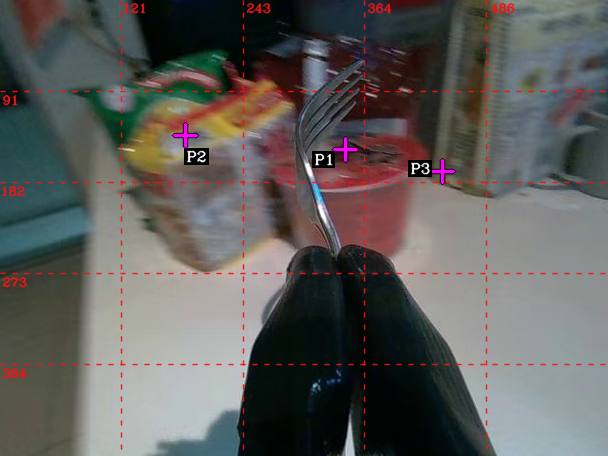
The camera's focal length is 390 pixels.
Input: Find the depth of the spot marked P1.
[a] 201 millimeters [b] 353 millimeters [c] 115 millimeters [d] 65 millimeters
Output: b
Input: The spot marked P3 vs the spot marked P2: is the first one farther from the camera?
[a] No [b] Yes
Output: b
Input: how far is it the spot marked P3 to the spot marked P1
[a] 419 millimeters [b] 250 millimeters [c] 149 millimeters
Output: c
